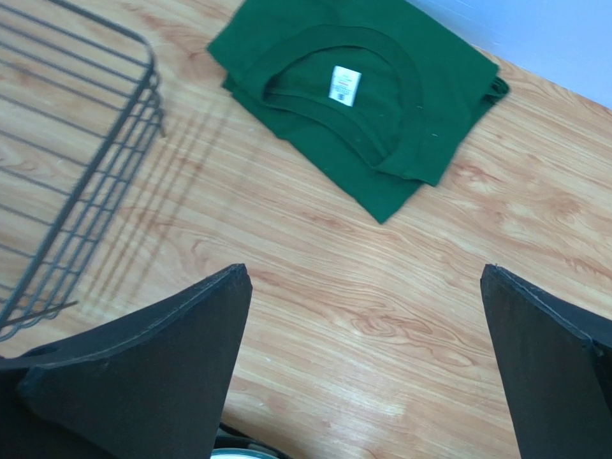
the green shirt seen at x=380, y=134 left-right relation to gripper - right
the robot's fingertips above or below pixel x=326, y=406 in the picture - above
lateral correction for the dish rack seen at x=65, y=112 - left
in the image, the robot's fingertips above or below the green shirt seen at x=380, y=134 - below
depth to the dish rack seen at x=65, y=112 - 399 mm
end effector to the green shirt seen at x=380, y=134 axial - 262 mm
